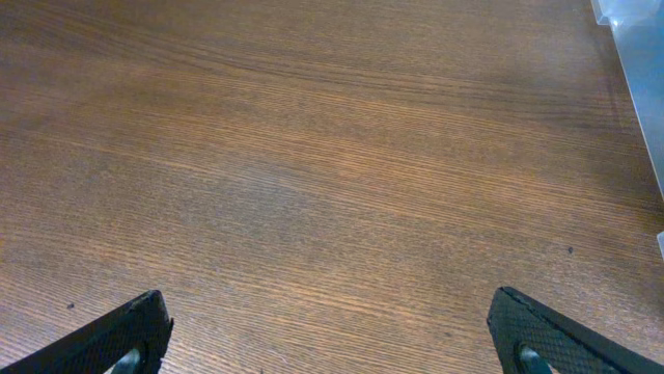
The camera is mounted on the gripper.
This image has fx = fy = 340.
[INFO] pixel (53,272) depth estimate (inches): 9.0
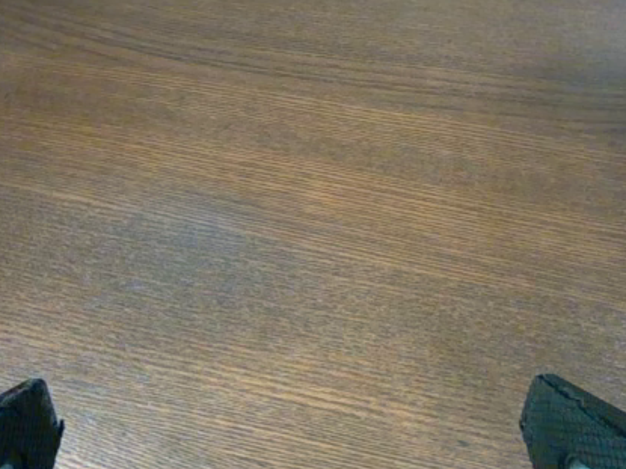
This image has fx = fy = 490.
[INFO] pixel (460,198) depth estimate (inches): 10.0
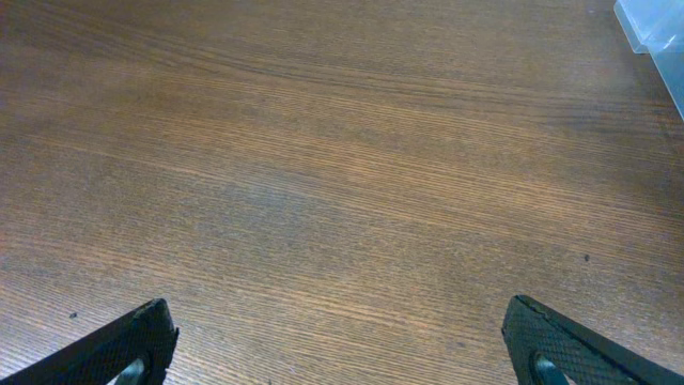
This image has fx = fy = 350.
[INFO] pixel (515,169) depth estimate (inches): 9.8
